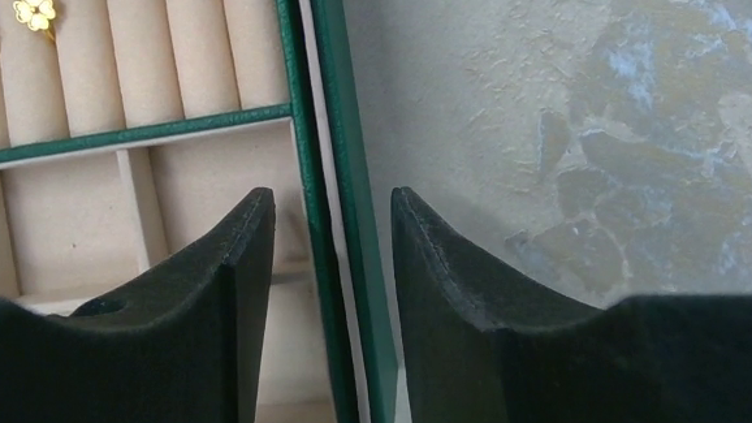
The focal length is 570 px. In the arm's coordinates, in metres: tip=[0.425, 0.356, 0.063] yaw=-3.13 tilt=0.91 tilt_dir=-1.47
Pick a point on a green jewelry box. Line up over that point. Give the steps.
Green jewelry box: pixel (308, 126)
Spot straight below the gripper: (331, 197)
Gap right in the picture ≈ -0.005 m
Gap up in the picture ≈ 0.018 m
Picture right, in the arm's axes = (cos(yaw), sin(yaw)) = (cos(-3.13), sin(-3.13)) = (-1.000, -0.012)
Picture up, in the arm's axes = (-sin(yaw), cos(yaw)) = (0.012, -1.000)
Move = gap right × picture right + gap up × picture up = -0.005 × (-1.000, -0.012) + 0.018 × (0.012, -1.000) = (0.005, -0.018) m
New position = tip + move = (0.425, 0.356) + (0.005, -0.018) = (0.430, 0.338) m
Distance to move = √(0.005² + (-0.018)²) = 0.019 m
Lined up to begin with (within 0.02 m)? 0.019 < 0.02, so yes
